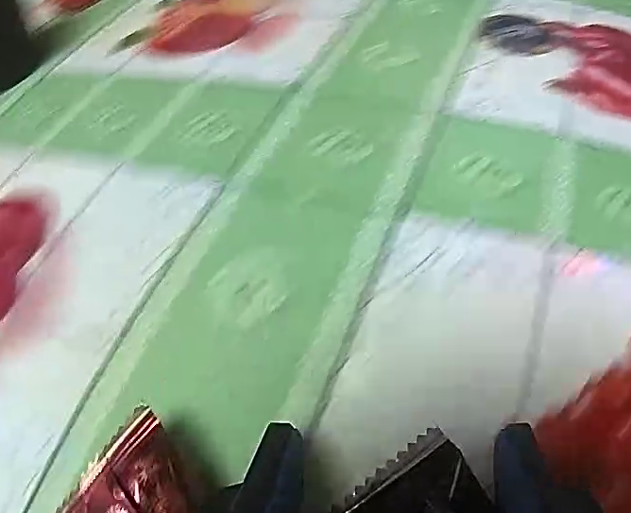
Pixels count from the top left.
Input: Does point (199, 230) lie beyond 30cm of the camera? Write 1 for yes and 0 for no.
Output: 0
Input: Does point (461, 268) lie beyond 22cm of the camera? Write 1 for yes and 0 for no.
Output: 0
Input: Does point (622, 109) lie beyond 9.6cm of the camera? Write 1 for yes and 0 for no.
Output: 1
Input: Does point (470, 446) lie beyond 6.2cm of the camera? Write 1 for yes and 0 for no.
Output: 1
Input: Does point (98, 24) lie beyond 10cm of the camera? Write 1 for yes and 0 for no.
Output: 1
